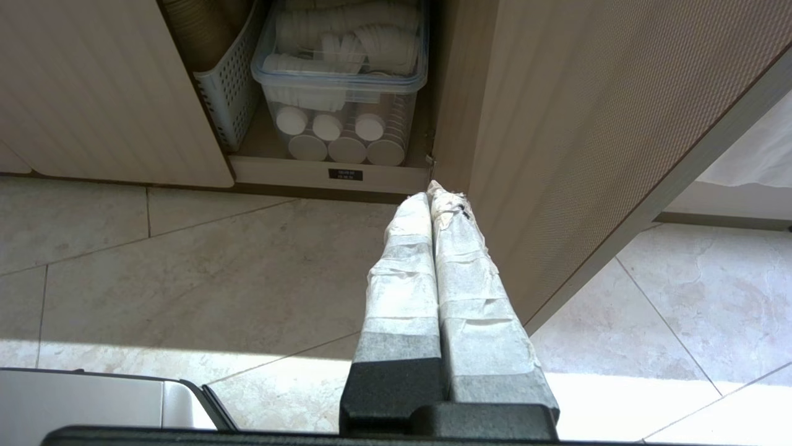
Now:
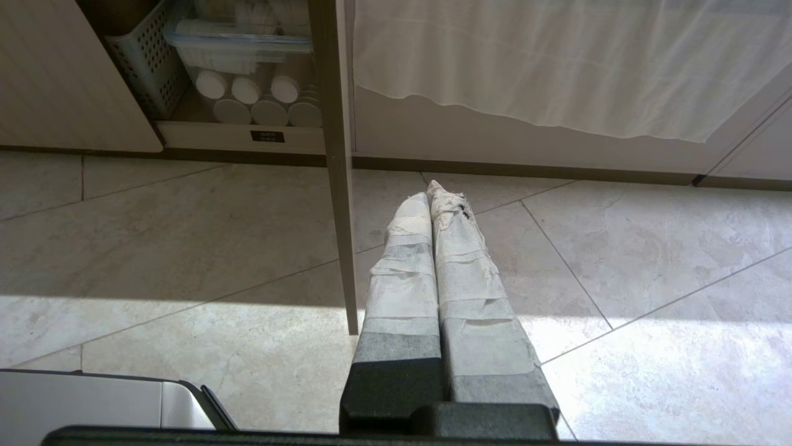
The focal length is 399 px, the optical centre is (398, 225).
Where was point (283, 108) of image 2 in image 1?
[362, 145]
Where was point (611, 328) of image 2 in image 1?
[721, 395]
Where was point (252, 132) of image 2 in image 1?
[330, 170]
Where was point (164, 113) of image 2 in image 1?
[233, 145]
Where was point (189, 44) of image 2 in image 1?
[278, 83]
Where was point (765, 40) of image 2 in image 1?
out of view
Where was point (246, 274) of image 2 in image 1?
[326, 324]
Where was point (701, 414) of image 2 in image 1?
out of view
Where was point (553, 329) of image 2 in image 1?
[656, 394]
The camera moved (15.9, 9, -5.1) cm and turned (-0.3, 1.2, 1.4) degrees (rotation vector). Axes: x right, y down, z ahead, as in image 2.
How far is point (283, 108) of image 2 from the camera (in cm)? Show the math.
In image 1: (362, 145)
Lens distortion: small
Corrected for the turn = (362, 145) rotated by (0.3, -1.2, -1.4) degrees = (352, 144)
Parallax in x = 352 − 283 = 69 px
Pixels from centre = 352 − 398 = -46 px
Depth = (focal length × move right − pixels from centre × move ahead) ÷ parallax = (399 × 15.9 − (-46) × (-5.1)) ÷ 69 = (6344.1 − 234.6) ÷ 69 = 6109.5 ÷ 69 = 88.5 cm
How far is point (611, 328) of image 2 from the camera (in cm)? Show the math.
In image 1: (721, 395)
Lens distortion: small
Corrected for the turn = (721, 395) rotated by (0.3, -1.2, -1.4) degrees = (711, 382)
Parallax in x = 711 − 611 = 100 px
Pixels from centre = 711 − 398 = 313 px
Depth = (focal length × move right − pixels from centre × move ahead) ÷ parallax = (399 × 15.9 − 313 × (-5.1)) ÷ 100 = (6344.1 − (-1596.3)) ÷ 100 = 7940.4 ÷ 100 = 79.4 cm
